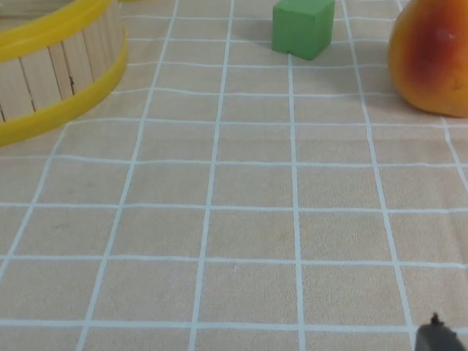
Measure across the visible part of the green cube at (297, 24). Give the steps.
Real size ≈ 4.5 cm
Edges: (272, 22), (332, 28)
Size in pixels = √((332 - 272)² + (28 - 22)²) = 60 px
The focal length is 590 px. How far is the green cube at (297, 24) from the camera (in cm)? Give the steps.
Distance from the camera = focal length · real size / size in pixels = 590 · 4.5 / 60 = 44.2 cm
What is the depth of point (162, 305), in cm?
28.0
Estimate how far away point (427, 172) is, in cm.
34.9
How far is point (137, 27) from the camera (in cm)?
48.9
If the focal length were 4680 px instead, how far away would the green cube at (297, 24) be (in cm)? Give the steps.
Distance from the camera = focal length · real size / size in pixels = 4680 · 4.5 / 60 = 351.0 cm
